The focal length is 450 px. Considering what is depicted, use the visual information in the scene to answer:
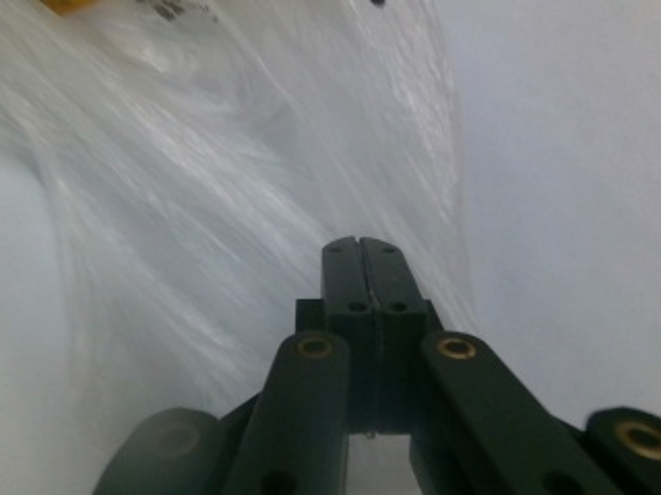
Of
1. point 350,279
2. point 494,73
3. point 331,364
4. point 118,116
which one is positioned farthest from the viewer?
point 494,73

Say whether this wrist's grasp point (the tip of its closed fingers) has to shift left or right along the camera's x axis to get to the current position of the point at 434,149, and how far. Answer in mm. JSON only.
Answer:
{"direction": "right", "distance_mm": 33}

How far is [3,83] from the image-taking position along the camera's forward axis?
0.138 metres

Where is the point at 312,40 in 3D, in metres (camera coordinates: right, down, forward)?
(-0.007, -0.081, 0.174)

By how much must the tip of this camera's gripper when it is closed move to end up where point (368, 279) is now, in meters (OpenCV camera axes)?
(0.002, 0.000, -0.020)

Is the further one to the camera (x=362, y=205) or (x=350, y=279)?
(x=362, y=205)

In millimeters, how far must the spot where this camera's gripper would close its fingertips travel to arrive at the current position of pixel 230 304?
36

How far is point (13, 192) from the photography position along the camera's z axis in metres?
0.124

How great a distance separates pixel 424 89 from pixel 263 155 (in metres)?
0.070

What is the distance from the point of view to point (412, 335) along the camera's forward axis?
0.081 m

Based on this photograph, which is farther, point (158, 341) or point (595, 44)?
point (595, 44)

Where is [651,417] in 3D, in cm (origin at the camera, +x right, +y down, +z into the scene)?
(4.1, 2.2, 5.9)

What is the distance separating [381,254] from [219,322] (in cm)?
4.7

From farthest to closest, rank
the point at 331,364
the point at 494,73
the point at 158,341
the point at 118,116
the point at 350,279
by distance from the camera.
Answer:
the point at 494,73 → the point at 118,116 → the point at 158,341 → the point at 350,279 → the point at 331,364

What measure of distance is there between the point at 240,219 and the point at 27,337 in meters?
0.066

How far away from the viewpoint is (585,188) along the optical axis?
0.566ft

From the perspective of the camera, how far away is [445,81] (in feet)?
0.585

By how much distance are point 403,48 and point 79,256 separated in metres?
0.141

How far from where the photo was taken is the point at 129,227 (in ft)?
0.411

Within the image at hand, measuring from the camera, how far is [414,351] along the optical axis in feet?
0.265

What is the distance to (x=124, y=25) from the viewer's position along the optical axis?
0.160m

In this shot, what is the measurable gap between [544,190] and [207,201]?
0.399 feet

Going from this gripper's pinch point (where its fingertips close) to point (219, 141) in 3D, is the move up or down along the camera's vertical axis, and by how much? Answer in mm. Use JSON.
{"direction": "up", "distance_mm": 43}

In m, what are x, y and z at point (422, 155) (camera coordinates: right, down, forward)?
(0.033, -0.034, 0.166)

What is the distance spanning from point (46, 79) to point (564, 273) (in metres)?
0.186

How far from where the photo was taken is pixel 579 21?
204 mm

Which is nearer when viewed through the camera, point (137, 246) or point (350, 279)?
point (350, 279)
